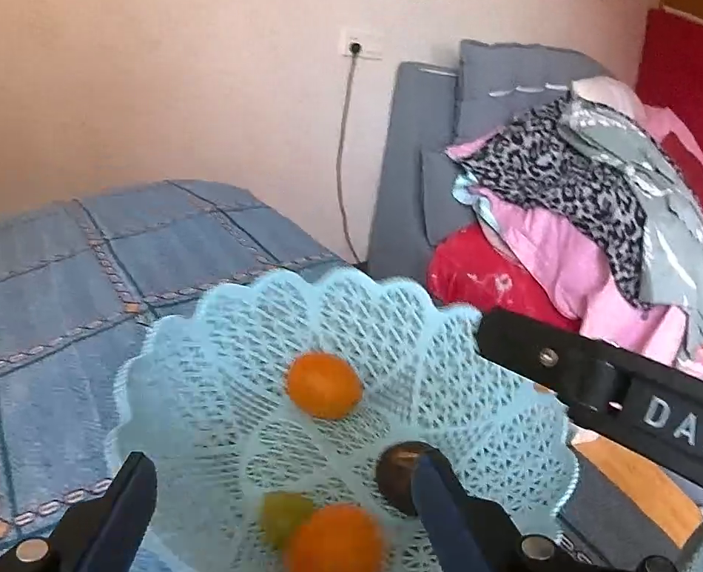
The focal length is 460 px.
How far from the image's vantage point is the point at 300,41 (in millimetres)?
1209

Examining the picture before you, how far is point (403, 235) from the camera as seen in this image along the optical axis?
5.389 feet

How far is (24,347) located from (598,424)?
332 mm

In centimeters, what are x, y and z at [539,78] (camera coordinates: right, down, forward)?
(76.5, -83.0, 156.8)

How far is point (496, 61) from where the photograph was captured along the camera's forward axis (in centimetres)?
139.3

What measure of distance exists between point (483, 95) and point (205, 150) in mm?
936

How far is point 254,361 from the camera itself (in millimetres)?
262

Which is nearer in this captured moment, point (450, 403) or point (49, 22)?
point (450, 403)

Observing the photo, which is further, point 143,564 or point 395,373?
point 395,373

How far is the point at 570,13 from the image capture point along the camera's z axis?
74.99 inches

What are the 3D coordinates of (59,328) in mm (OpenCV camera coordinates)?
(-211, 27, 281)

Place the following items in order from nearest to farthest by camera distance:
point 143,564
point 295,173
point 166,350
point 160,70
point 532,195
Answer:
1. point 143,564
2. point 166,350
3. point 160,70
4. point 532,195
5. point 295,173

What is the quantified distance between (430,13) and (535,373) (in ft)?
5.458

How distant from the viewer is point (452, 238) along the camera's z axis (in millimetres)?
1497

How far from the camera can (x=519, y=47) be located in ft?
4.833

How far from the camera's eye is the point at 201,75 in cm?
108.1

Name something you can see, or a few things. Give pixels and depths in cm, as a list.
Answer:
- lattice basket (511, 442): 21.7 cm

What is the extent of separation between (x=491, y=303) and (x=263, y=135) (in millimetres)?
844
